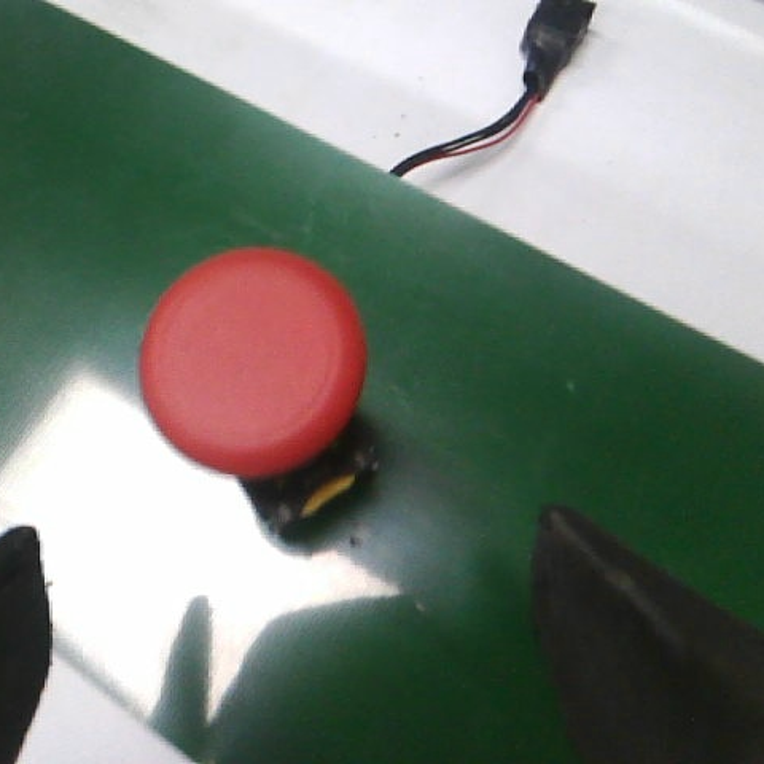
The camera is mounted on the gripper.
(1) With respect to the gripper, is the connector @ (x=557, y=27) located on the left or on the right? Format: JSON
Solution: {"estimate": "right"}
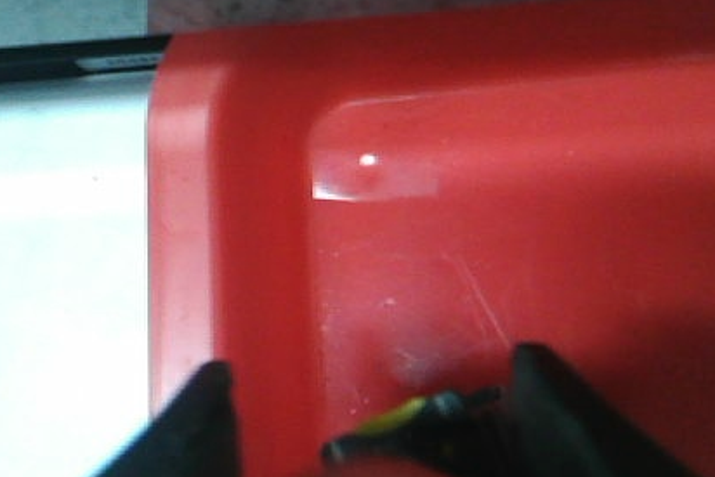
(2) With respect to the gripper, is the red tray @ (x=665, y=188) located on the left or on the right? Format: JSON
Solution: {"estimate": "right"}
